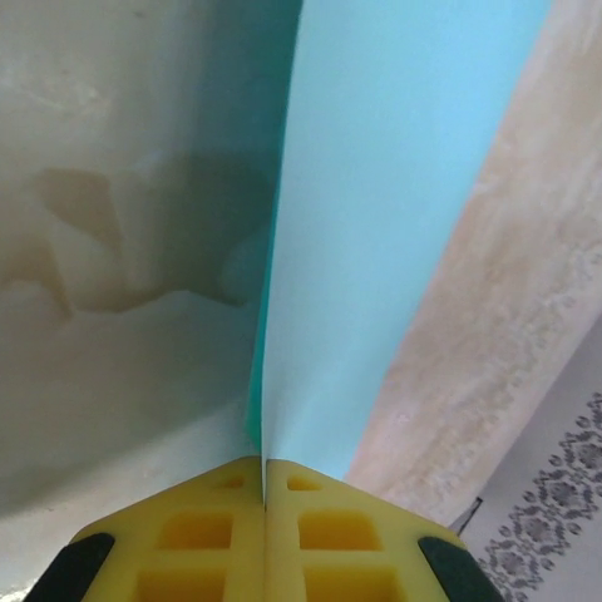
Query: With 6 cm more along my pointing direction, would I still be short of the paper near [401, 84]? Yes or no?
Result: No.
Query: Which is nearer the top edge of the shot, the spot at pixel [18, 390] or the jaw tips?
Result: The spot at pixel [18, 390] is nearer the top of the shot than the jaw tips.
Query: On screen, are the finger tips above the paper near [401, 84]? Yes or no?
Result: No.
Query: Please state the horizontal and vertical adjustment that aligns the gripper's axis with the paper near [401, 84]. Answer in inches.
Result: It's 1.0 in right and 2.7 in up.
